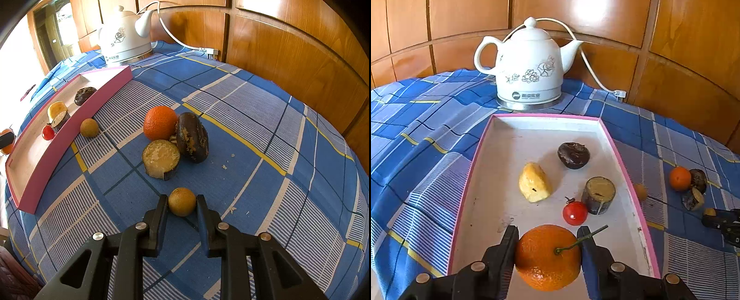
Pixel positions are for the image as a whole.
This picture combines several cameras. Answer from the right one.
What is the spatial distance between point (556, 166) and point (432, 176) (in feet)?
0.57

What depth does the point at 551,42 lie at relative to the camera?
34.6cm

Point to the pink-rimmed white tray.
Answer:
(602,156)

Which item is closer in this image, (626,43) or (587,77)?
(626,43)

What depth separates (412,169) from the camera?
21.8 centimetres

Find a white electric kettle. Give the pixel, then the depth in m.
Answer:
[529, 66], 0.335 m

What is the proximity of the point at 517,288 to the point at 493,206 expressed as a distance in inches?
3.83

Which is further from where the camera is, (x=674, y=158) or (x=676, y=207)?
(x=674, y=158)

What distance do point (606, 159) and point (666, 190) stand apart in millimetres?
112

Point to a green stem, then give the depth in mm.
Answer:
(581, 240), 91 mm

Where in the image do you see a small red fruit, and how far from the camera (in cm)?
[574,213], 17.9 cm

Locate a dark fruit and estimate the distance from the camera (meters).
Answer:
[573, 155], 0.248 meters

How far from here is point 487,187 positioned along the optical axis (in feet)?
0.72

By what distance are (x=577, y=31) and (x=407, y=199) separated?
532 mm

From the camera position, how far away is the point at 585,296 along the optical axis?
0.13 m

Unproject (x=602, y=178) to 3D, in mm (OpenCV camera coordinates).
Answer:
(54, 32, 212)

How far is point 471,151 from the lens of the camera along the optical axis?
10.44 inches

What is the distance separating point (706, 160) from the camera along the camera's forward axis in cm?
34.8

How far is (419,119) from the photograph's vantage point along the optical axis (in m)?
0.32

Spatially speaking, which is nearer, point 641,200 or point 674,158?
point 641,200

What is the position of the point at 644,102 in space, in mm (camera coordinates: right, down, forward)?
(260, -148, 500)

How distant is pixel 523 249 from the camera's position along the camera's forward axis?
0.289 ft
